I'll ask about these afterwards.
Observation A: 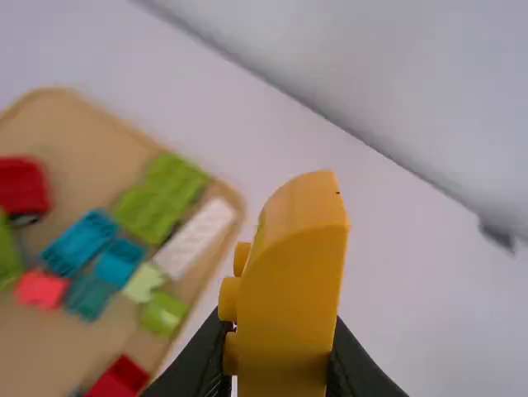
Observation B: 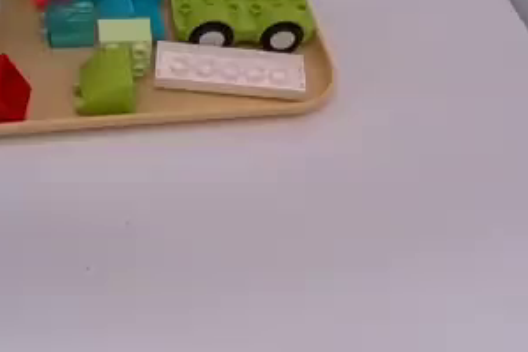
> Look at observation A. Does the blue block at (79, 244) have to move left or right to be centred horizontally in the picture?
right
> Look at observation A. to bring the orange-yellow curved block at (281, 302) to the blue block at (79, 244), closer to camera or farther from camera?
farther
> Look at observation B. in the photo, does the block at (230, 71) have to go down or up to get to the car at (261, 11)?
up
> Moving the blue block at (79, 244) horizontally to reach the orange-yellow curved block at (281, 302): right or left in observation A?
right
